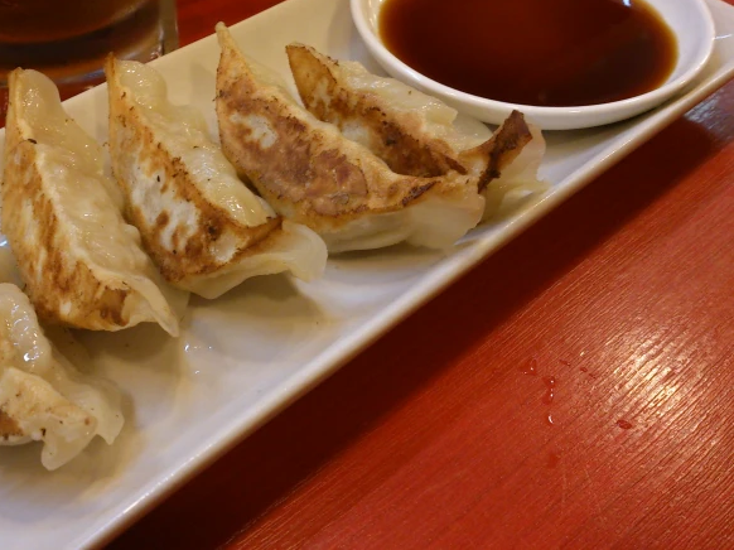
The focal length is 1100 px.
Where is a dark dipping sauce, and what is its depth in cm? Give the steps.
Position in the image: (527, 34)
Opposite edges: (381, 14), (676, 54)
Apparent size = √((676 - 381)² + (54 - 14)²) = 298 px
Actual size ≈ 8.1 cm
Distance = focal length · actual size / apparent size = 1100 · 8.1 / 298 = 29.9 cm
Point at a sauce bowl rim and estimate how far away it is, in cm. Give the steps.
Position in the image: (531, 111)
Opposite edges: (349, 8), (708, 61)
Apparent size = √((708 - 349)² + (61 - 8)²) = 363 px
Actual size ≈ 8.7 cm
Distance = focal length · actual size / apparent size = 1100 · 8.7 / 363 = 26.4 cm
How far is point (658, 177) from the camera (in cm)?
27.0
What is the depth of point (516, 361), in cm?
23.2
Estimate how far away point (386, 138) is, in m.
0.247
